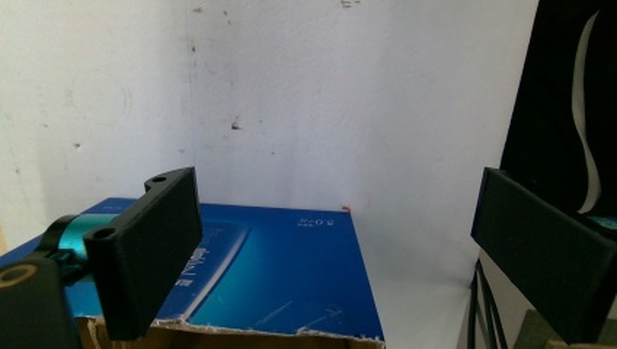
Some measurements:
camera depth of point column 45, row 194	31.8 centimeters.
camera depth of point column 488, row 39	27.6 centimeters.
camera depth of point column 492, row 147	30.4 centimeters.
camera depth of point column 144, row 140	30.1 centimeters.
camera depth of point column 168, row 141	30.2 centimeters.
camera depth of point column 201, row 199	31.9 centimeters.
